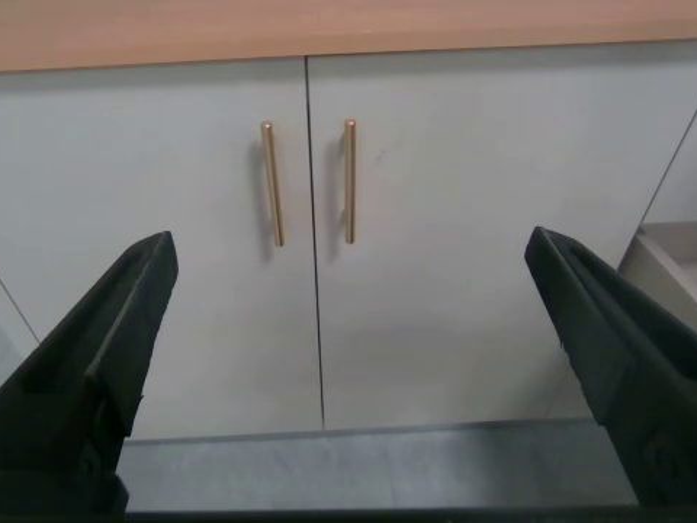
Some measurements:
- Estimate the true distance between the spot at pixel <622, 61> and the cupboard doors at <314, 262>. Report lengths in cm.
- ~37.7 cm
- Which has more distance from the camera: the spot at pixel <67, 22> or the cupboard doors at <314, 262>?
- the cupboard doors at <314, 262>
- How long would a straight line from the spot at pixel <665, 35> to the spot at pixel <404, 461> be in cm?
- ~80.0 cm
